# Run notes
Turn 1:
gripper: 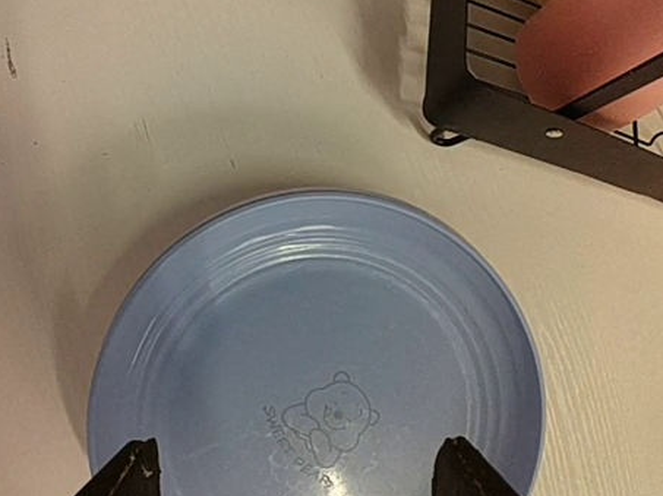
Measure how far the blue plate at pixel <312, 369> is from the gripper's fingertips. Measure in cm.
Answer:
approx. 11.5 cm
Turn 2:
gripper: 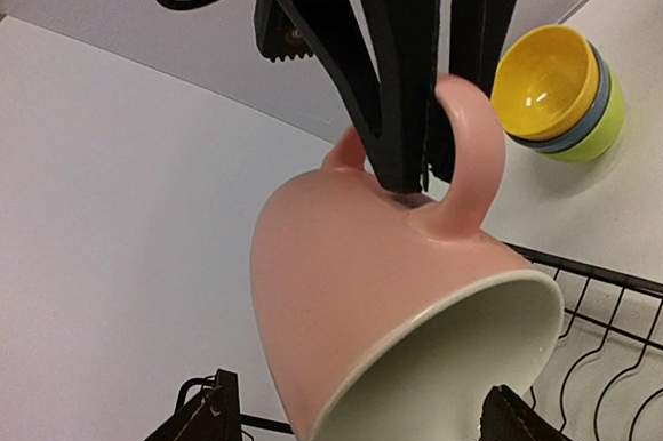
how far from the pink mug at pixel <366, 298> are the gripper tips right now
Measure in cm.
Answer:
approx. 4.1 cm
